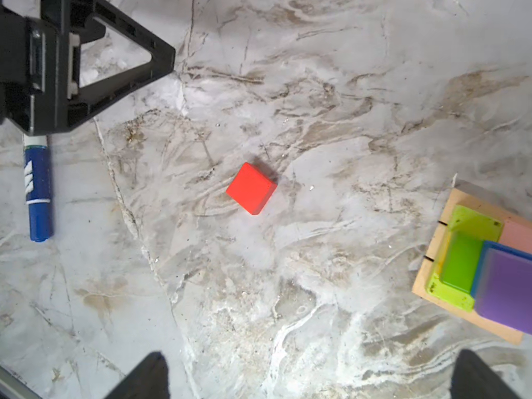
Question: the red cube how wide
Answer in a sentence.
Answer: The real width of the red cube is roughly 3.3 centimetres.

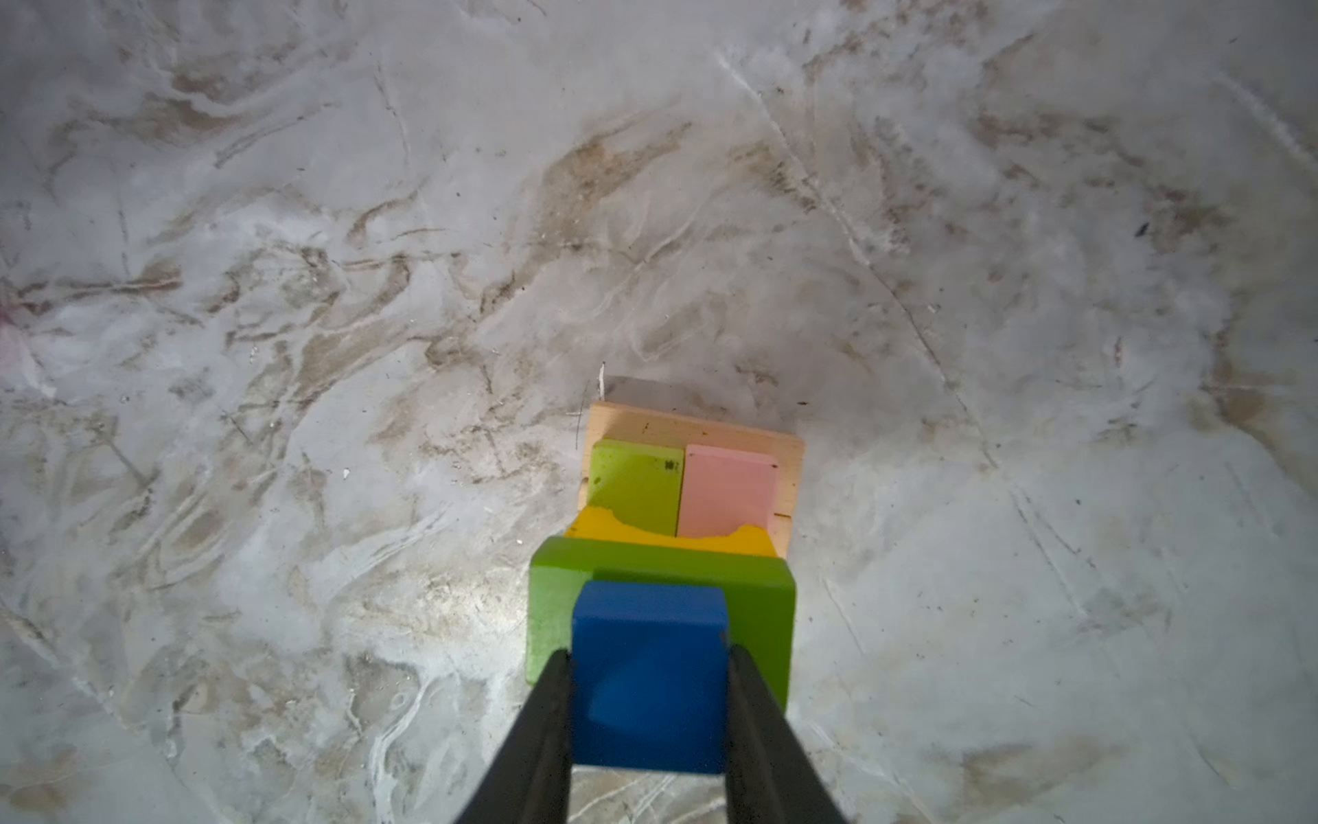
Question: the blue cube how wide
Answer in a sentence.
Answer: The real width of the blue cube is roughly 2.8 centimetres.

